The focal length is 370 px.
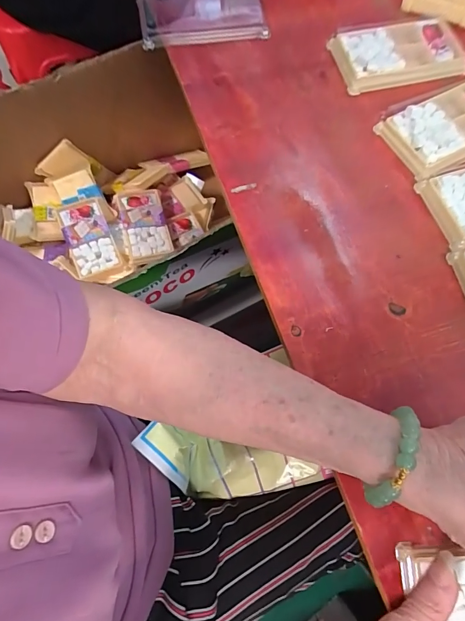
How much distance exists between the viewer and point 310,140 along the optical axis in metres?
0.38

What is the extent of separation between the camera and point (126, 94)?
0.72 m

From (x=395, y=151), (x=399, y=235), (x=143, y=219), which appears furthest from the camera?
(x=143, y=219)

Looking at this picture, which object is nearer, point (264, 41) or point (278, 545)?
point (278, 545)

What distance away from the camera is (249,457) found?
41.5 cm

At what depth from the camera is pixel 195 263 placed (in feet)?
1.76

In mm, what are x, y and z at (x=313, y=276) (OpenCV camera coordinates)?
(70, -27, 311)

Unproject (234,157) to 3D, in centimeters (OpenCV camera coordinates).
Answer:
(0.4, -14.1, 36.1)

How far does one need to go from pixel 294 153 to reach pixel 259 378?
0.835 ft

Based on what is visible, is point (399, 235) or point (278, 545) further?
point (278, 545)

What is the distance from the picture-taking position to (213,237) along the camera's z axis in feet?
1.63

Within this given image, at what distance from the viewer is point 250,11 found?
1.457ft

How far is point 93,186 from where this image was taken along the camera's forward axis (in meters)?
0.67

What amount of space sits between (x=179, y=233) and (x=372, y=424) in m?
0.53

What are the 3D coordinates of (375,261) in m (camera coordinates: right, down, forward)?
(0.128, -0.042, 0.321)

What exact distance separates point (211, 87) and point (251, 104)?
47 mm

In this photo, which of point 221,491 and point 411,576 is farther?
point 221,491

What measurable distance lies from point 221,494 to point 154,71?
64.8 centimetres

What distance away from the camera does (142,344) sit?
224mm

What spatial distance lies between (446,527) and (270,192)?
296mm

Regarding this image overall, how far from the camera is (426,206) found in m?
0.34

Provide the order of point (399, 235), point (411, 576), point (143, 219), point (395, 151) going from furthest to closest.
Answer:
1. point (143, 219)
2. point (395, 151)
3. point (399, 235)
4. point (411, 576)

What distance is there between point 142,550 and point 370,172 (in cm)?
40.8
